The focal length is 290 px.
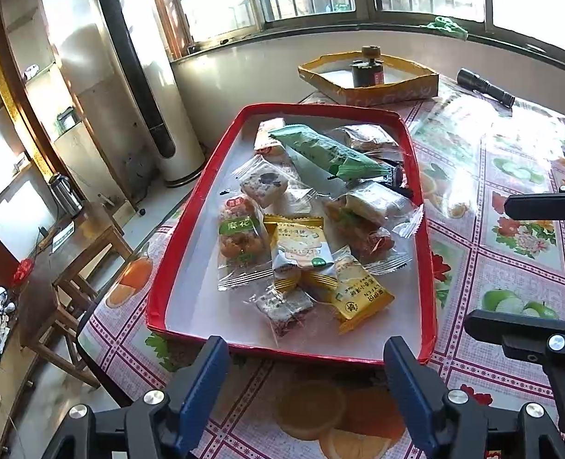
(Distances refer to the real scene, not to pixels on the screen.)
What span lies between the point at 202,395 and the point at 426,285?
0.170 metres

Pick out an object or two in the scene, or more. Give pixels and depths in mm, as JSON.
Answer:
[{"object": "snack packs", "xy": [310, 230], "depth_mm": 222}, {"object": "red tray", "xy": [180, 248], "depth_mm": 240}, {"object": "long green pack", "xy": [328, 154], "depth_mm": 250}]

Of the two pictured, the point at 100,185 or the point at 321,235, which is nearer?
the point at 321,235

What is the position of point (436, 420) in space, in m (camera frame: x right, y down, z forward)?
(0.042, 0.052, 0.057)

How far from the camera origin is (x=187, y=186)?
79.16 inches

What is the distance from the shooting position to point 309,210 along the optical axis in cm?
24.7

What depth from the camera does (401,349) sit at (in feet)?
0.307

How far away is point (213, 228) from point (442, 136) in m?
0.336

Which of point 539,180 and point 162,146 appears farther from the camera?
point 162,146

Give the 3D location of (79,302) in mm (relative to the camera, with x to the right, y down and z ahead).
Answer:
(-892, 282, 982)

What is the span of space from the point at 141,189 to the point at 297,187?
7.104ft

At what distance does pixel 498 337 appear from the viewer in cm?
9.3

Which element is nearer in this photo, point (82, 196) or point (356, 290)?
point (356, 290)

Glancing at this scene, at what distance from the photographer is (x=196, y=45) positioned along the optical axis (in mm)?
1687

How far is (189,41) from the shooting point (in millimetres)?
1693

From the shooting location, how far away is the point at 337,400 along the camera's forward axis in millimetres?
166

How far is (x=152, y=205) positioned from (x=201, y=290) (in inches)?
77.28

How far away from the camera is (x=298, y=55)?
4.471 feet
